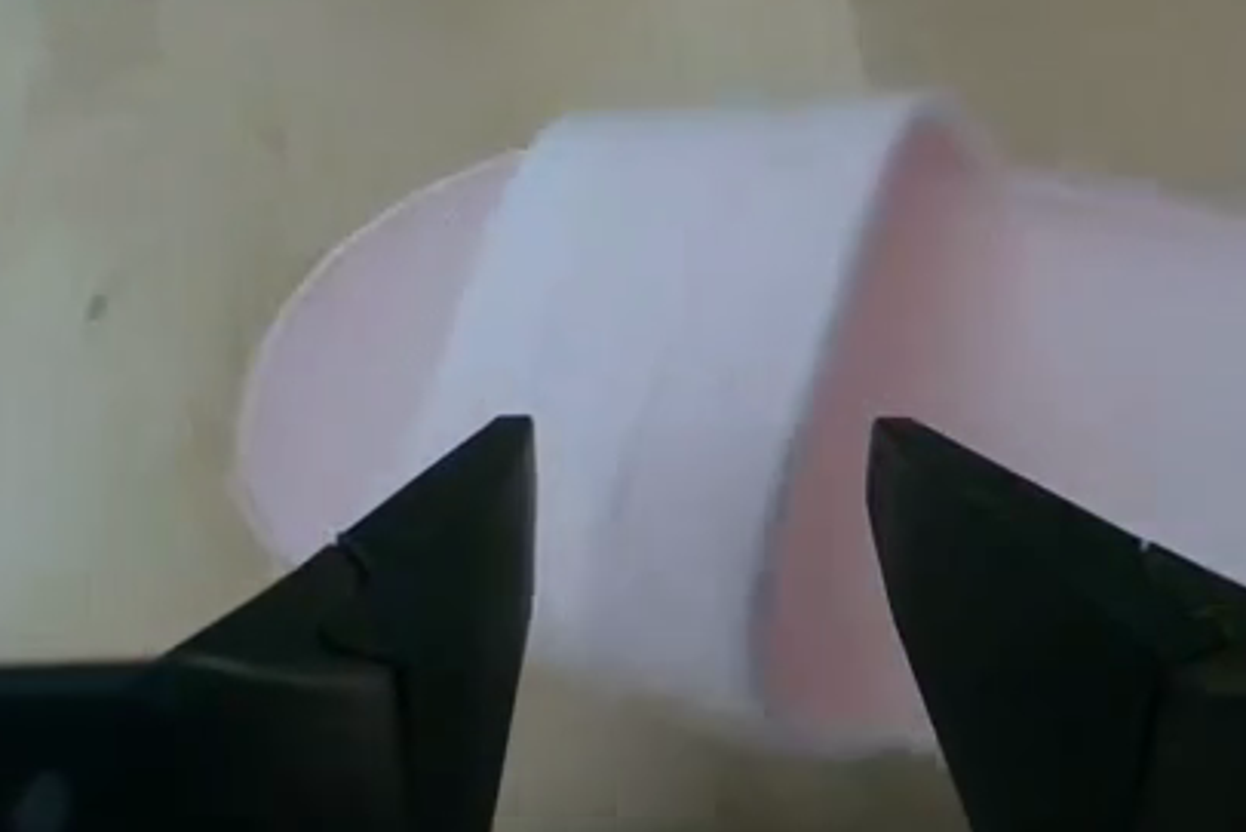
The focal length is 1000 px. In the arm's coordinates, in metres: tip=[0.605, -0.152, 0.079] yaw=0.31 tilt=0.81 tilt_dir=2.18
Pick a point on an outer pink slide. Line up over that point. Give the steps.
Outer pink slide: pixel (1146, 379)
Spot straight below the gripper: (818, 575)
Gap right in the picture: about 0.055 m
Gap up in the picture: about 0.022 m
Picture right, in the arm's axes = (cos(yaw), sin(yaw)) = (cos(0.31), sin(0.31)) = (0.952, 0.305)
Picture up, in the arm's axes = (-sin(yaw), cos(yaw)) = (-0.305, 0.952)
Move = gap right * picture right + gap up * picture up = 0.055 * (0.952, 0.305) + 0.022 * (-0.305, 0.952) = (0.046, 0.038) m
Goal = tip + move = (0.605, -0.152) + (0.046, 0.038) = (0.651, -0.114) m
Distance to move = sqrt(0.046^2 + 0.038^2) = 0.060 m
Already lined up (within 0.02 m)? 0.060 >= 0.02, so no
